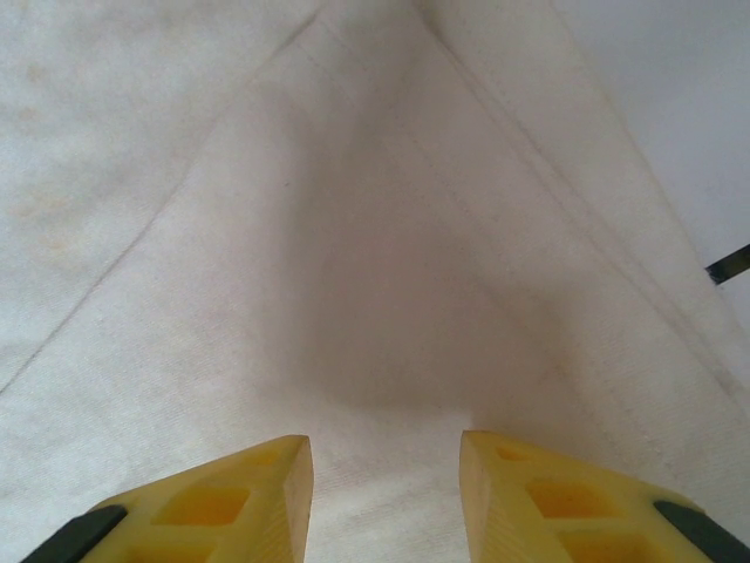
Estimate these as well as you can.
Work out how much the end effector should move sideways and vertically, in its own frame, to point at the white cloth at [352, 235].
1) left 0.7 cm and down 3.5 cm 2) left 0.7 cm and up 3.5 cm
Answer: 2
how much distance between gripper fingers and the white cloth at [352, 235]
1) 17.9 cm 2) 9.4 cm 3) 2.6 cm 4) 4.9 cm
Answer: 4
